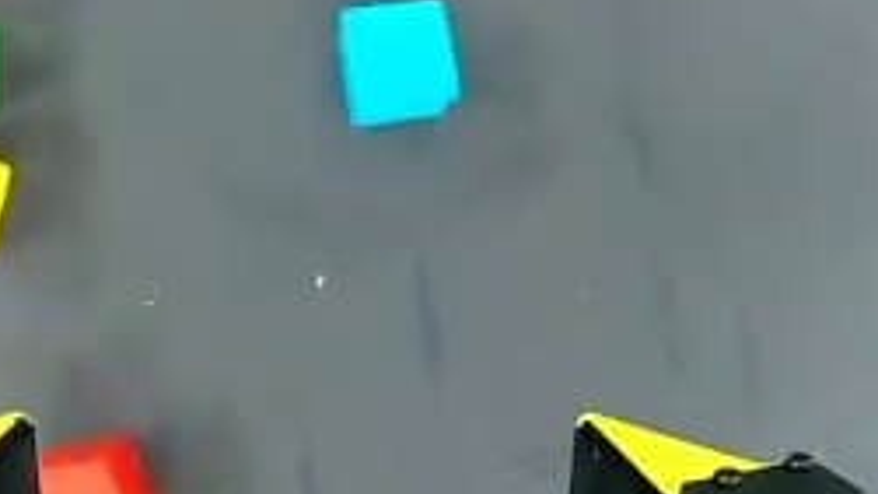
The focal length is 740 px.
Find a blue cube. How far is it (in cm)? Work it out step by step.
Pixel: (397, 50)
Opposite edges: (390, 5), (407, 120)
Size in pixels = √((407 − 390)² + (120 − 5)²) = 116 px
True size ≈ 3.4 cm
Depth = focal length × true size / size in pixels = 740 × 3.4 / 116 = 21.7 cm
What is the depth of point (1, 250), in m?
0.229
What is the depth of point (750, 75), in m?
0.241
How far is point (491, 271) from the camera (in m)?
0.232
